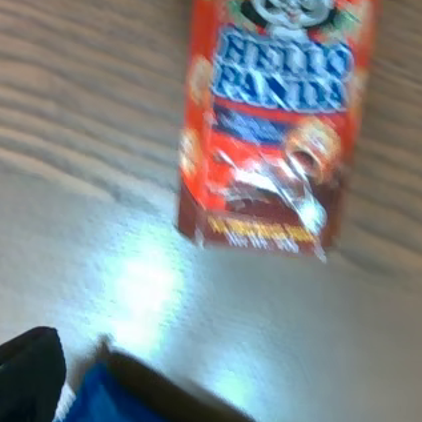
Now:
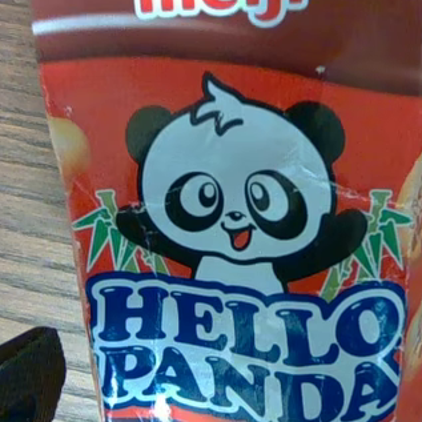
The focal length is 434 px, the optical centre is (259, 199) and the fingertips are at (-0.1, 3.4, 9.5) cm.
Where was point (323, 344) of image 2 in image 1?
[321, 68]
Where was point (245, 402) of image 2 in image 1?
[281, 100]
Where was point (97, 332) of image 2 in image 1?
[221, 56]
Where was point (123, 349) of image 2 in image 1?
[230, 68]
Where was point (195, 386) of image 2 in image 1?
[257, 95]
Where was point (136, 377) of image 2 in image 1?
[232, 85]
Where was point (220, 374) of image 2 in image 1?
[271, 86]
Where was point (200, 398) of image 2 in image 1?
[259, 101]
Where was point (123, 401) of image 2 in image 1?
[223, 97]
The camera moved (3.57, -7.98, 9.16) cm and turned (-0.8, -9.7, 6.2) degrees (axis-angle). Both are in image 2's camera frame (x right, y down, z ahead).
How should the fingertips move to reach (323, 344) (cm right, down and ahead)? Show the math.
Same point in image 1: (321, 68)
Lens distortion: small
Without the rotation = (321, 68) rotated by (0.8, 9.7, -6.2) degrees = (383, 46)
Disparity in y = 46 - 344 = -298 px
Pixels from centre = 46 - 199 = -153 px
Depth = (focal length * move down - pixels from centre * move ahead) / disparity = (434 * (-7.98) - (-153) * 9.16) / (-298) = (-3463.32 - (-1401.48)) / (-298) = -2061.84 / (-298) = 6.9 cm
Right of the camera = (x - centre x) * depth / focal length = (323 - 259) * 6.9 / 434 = 1.0 cm
Down from the camera = (y - centre y) * depth / focal length = (344 - 199) * 6.9 / 434 = 2.3 cm
From the fingertips = (right, down, depth) - fingertips = (1.0, 2.3, 6.9) - (-0.1, 3.4, 9.5) = (1.1, -1.1, -2.6) cm
Between the fingers? no
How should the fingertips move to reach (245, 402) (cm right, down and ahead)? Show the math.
Same point in image 1: (281, 100)
Lens distortion: small
Without the rotation = (281, 100) rotated by (0.8, 9.7, -6.2) degrees = (345, 86)
Disparity in y = 86 - 402 = -316 px
Pixels from centre = 86 - 199 = -113 px
Depth = (focal length * move down - pixels from centre * move ahead) / disparity = (434 * (-7.98) - (-113) * 9.16) / (-316) = (-3463.32 - (-1035.08)) / (-316) = -2428.24 / (-316) = 7.7 cm
Right of the camera = (x - centre x) * depth / focal length = (245 - 259) * 7.7 / 434 = -0.2 cm
Down from the camera = (y - centre y) * depth / focal length = (402 - 199) * 7.7 / 434 = 3.6 cm
From the fingertips = (right, down, depth) - fingertips = (-0.2, 3.6, 7.7) - (-0.1, 3.4, 9.5) = (-0.1, 0.2, -1.8) cm
Between the fingers? yes
